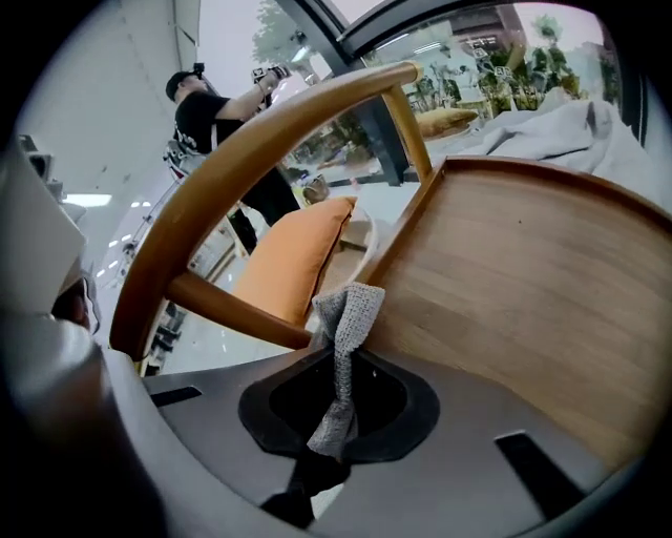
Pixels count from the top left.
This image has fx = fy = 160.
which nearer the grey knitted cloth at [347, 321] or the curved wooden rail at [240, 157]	the curved wooden rail
